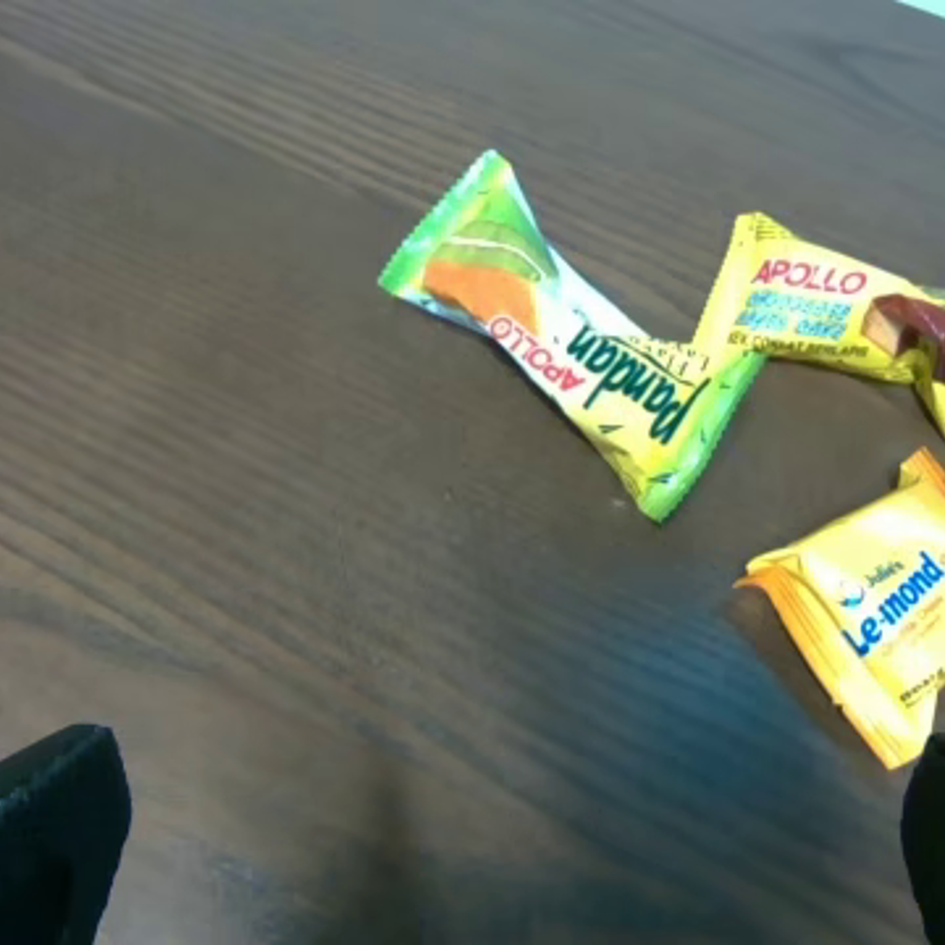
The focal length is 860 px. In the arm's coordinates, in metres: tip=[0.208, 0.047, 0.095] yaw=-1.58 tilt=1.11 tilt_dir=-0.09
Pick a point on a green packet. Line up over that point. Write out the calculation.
Green packet: at (647, 392)
Where the gripper would land: (421, 933)
Offset right in the picture ~ 0.051 m
Offset up in the picture ~ 0.133 m
Picture right, in the arm's axes = (cos(yaw), sin(yaw)) = (cos(-1.58), sin(-1.58)) = (-0.009, -1.000)
Picture up, in the arm's axes = (-sin(yaw), cos(yaw)) = (1.000, -0.009)
Move = offset right * picture right + offset up * picture up = 0.051 * (-0.009, -1.000) + 0.133 * (1.000, -0.009) = (0.133, -0.052) m
Goal = tip + move = (0.208, 0.047) + (0.133, -0.052) = (0.341, -0.005) m
Length of the move = sqrt(0.133**2 + (-0.052)**2) = 0.143 m
Lined up before moving (within 0.02 m)? 0.143 >= 0.02, so no
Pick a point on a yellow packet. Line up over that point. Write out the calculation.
Yellow packet: at (904, 591)
Where the gripper would land: (421, 933)
Offset right in the picture ~ 0.116 m
Offset up in the picture ~ 0.078 m
Picture right, in the arm's axes = (cos(yaw), sin(yaw)) = (cos(-1.58), sin(-1.58)) = (-0.009, -1.000)
Picture up, in the arm's axes = (-sin(yaw), cos(yaw)) = (1.000, -0.009)
Move = offset right * picture right + offset up * picture up = 0.116 * (-0.009, -1.000) + 0.078 * (1.000, -0.009) = (0.077, -0.117) m
Goal = tip + move = (0.208, 0.047) + (0.077, -0.117) = (0.285, -0.070) m
Length of the move = sqrt(0.077**2 + (-0.117)**2) = 0.140 m
Lined up before moving (within 0.02 m)? 0.140 >= 0.02, so no
